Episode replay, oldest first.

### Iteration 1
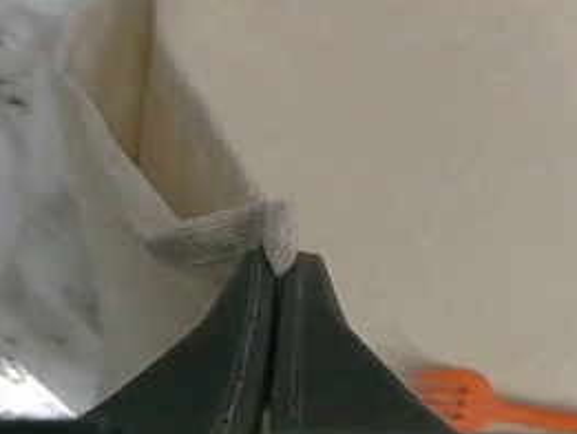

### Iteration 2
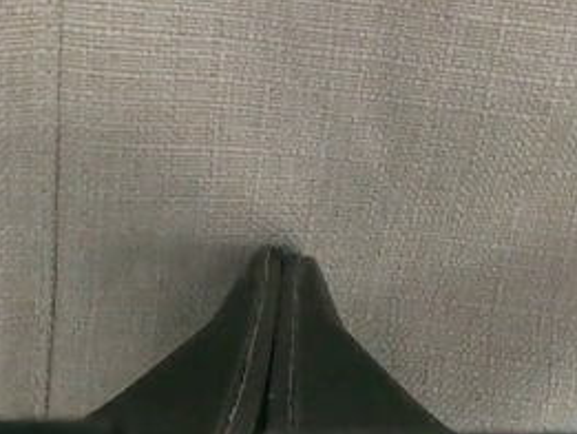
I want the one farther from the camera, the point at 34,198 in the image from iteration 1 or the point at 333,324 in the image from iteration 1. point at 34,198 in the image from iteration 1
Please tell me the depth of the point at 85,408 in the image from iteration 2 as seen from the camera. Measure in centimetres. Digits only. 16
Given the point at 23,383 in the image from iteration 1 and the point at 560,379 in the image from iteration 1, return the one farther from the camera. point at 560,379 in the image from iteration 1
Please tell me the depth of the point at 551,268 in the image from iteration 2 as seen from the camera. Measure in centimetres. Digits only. 15
